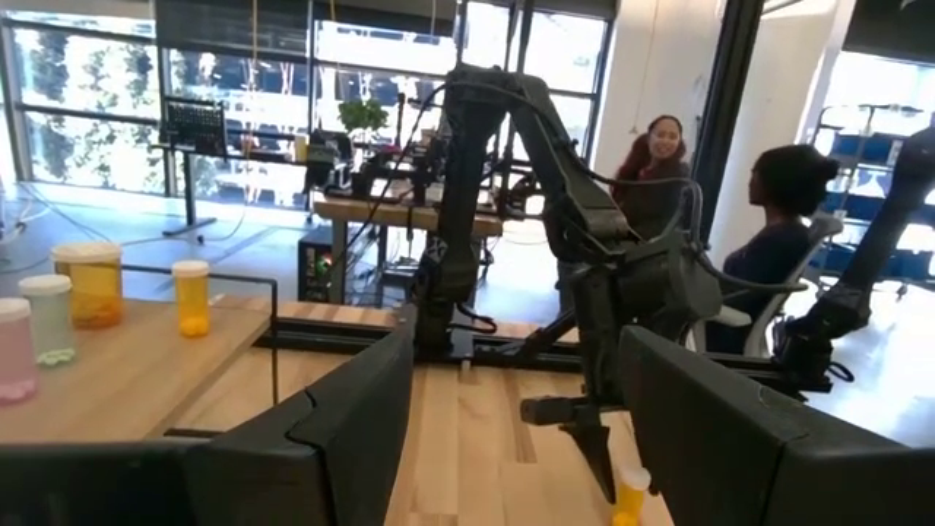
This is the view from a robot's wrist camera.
<question>Which side of the pink bottle at (18, 358) do I put my fingers on to slide it farther from the gripper, left or right, in the camera view?
A. right
B. left</question>
<answer>A. right</answer>
<question>To push the white cap at (40, 285) off the farther of the photo's left and right edges, which side of it do I poke, left or right?
A. left
B. right</question>
<answer>A. left</answer>
<question>Sweeping sideways from the photo's centre, which direction gets you to the edge without ever passing the white cap at (40, 285), right or left?
A. right
B. left</question>
<answer>A. right</answer>
